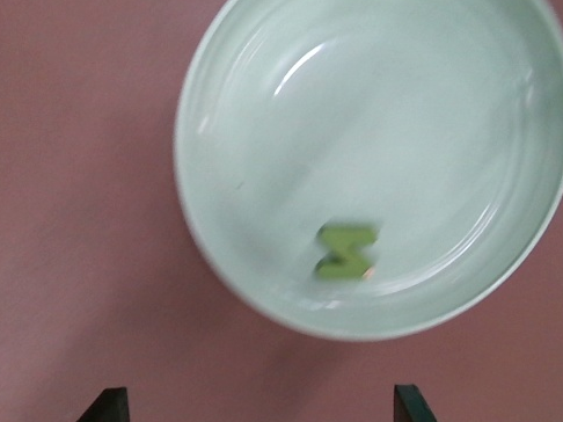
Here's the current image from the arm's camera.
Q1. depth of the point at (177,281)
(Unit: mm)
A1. 250

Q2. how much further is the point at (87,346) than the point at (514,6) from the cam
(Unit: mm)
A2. 45

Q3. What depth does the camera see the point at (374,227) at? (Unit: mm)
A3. 249

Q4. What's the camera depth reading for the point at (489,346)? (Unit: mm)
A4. 279

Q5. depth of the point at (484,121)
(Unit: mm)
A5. 238

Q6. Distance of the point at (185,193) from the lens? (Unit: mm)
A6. 213

